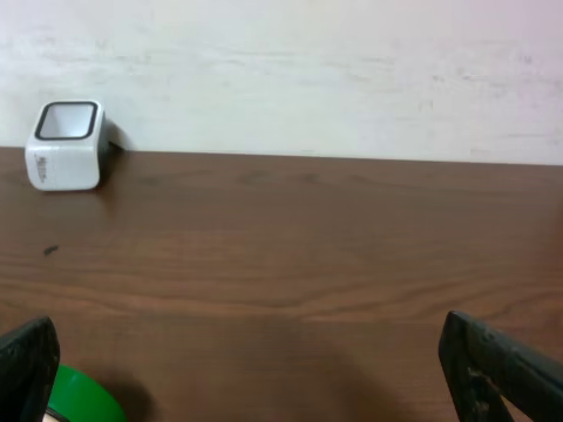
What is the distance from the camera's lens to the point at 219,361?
0.28 metres

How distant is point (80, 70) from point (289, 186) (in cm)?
34.6

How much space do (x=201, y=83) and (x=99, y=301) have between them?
35.5cm

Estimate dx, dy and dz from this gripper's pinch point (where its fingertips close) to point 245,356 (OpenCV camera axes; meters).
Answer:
(-0.017, 0.076, 0.192)

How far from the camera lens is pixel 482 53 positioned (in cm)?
56.0

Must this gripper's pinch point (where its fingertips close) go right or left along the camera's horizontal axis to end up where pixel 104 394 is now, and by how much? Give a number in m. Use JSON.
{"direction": "left", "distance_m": 0.084}

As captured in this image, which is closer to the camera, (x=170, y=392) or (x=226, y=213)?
(x=170, y=392)

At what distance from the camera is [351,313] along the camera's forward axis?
1.103 ft

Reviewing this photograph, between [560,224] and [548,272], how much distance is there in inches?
4.69

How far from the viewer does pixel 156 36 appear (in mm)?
509

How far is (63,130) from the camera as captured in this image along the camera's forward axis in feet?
1.53

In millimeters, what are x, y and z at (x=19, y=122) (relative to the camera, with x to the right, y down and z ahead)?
(-410, -139, 552)

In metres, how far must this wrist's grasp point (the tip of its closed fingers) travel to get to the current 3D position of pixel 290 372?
0.20

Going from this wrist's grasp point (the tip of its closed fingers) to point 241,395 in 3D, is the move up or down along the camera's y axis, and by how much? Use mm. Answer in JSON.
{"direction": "down", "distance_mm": 92}

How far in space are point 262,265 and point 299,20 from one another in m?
0.34

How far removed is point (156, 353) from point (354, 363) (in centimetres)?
14.9

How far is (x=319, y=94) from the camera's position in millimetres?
571

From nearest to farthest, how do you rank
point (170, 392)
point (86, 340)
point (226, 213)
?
point (170, 392), point (86, 340), point (226, 213)

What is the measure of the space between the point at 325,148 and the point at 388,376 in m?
0.40

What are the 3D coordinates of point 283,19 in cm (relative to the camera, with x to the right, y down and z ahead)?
(0.2, -25.9, 51.3)

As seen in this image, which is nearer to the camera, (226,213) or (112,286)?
(112,286)

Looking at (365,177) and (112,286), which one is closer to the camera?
(112,286)

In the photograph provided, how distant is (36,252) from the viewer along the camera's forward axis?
36.2cm

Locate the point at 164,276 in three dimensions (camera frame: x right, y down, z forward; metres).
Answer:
(-0.111, 0.062, 0.353)

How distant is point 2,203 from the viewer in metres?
0.43

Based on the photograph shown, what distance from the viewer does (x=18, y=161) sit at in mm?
528

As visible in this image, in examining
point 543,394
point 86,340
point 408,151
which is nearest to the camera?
point 543,394
